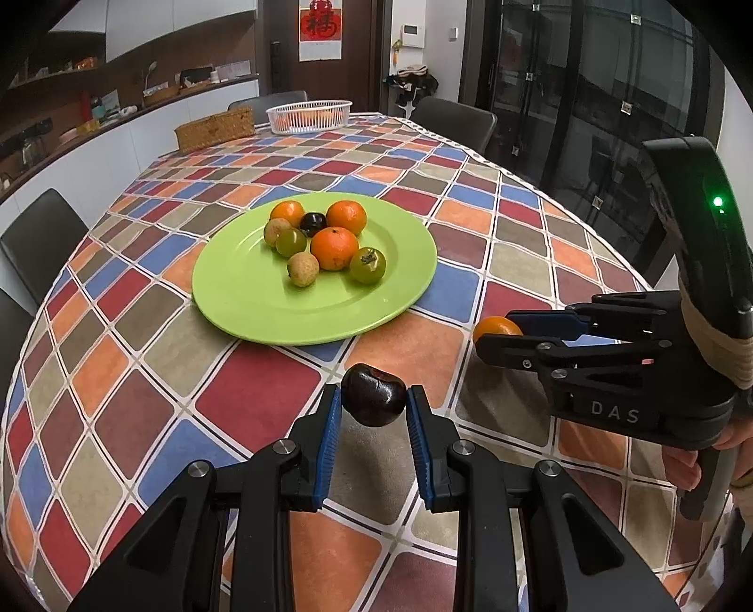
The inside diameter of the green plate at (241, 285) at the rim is 19.4 cm.
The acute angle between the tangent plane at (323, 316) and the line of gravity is 70°.
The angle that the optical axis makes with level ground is 46°.
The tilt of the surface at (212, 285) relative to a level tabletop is 16°.
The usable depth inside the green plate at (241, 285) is 1.5 cm.
